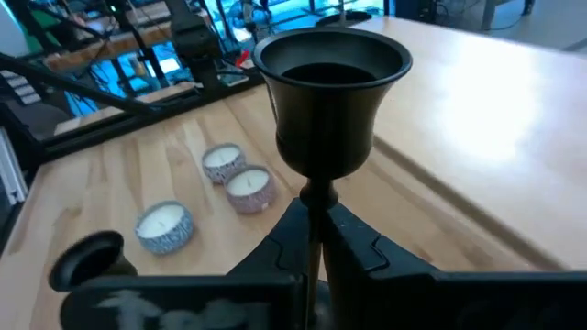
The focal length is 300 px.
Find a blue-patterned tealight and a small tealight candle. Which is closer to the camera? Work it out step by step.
Blue-patterned tealight: at (163, 229), depth ≈ 32.8 cm
Small tealight candle: at (249, 184), depth ≈ 36.7 cm
Comparison: 32.8 < 36.7
Answer: blue-patterned tealight
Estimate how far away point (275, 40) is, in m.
0.091
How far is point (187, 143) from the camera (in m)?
0.530
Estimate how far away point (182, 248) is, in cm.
34.6
